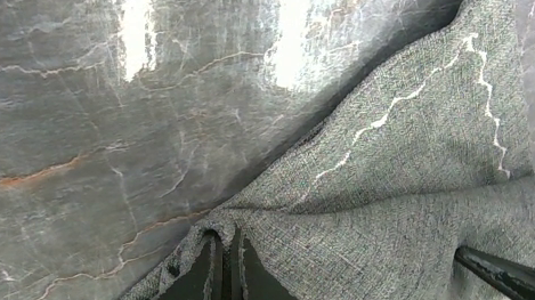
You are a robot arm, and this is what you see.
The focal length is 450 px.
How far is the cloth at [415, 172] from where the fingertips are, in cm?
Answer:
9.6
